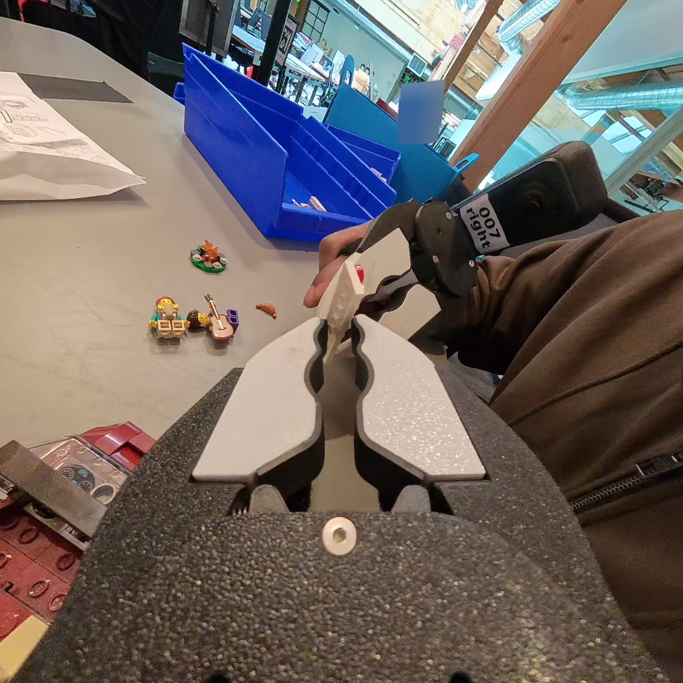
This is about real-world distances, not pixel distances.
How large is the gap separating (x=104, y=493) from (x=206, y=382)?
3.97 inches

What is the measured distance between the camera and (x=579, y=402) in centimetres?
23.0

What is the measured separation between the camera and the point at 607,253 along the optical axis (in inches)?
10.62

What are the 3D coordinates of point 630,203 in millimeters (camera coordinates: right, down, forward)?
(3287, -1573, 3263)

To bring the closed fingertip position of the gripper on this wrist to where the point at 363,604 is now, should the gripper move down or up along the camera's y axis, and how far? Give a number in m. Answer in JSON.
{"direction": "down", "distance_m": 0.048}

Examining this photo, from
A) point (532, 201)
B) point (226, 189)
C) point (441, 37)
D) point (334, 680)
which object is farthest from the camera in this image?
point (441, 37)

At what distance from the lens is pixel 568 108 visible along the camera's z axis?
396.8 centimetres

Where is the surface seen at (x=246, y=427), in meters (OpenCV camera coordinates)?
(-0.025, 0.022, 0.074)

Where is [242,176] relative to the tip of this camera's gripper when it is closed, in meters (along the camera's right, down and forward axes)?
(-0.124, -0.198, 0.217)

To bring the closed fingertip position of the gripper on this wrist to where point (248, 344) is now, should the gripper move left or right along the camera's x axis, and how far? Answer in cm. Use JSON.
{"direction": "left", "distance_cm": 7.7}

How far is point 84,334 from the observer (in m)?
0.180

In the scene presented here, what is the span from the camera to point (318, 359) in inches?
3.90

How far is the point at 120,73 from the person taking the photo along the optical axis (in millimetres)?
479

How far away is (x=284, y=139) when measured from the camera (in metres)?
0.551

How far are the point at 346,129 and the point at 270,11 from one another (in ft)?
19.687

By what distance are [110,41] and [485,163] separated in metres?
1.938

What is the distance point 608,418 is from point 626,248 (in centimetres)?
15.9

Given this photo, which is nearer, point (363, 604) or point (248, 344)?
point (363, 604)

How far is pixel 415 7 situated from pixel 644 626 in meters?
6.984

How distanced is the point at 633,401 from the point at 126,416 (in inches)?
13.08

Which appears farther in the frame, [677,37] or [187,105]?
[677,37]

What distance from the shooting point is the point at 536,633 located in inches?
1.56

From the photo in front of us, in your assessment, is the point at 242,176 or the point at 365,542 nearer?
the point at 365,542

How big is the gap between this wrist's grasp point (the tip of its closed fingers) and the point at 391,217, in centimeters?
9.0

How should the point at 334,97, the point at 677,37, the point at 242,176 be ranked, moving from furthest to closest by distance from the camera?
the point at 677,37
the point at 334,97
the point at 242,176

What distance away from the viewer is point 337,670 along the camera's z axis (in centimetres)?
3.7

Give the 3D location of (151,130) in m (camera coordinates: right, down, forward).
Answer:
(-0.266, -0.295, 0.401)
